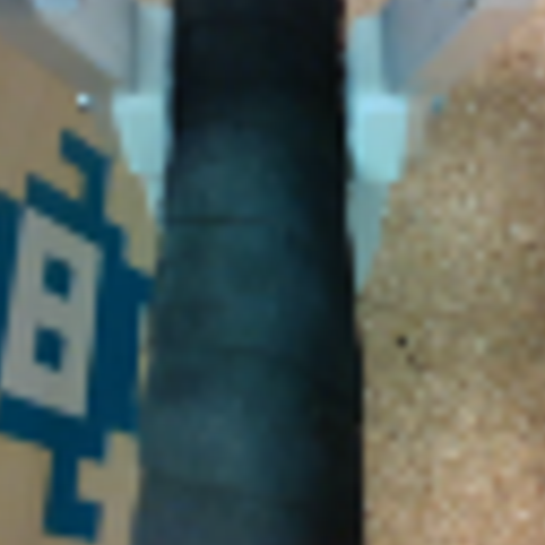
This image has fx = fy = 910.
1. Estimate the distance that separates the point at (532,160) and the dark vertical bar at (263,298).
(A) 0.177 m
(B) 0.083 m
(A)
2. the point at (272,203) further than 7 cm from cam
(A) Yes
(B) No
(A)
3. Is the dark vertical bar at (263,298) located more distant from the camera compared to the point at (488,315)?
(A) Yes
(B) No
(B)
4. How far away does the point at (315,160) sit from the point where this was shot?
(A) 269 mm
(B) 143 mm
(B)
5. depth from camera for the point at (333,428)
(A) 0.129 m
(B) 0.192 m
(A)
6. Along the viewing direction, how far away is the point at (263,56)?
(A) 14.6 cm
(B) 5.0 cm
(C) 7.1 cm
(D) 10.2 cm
(A)
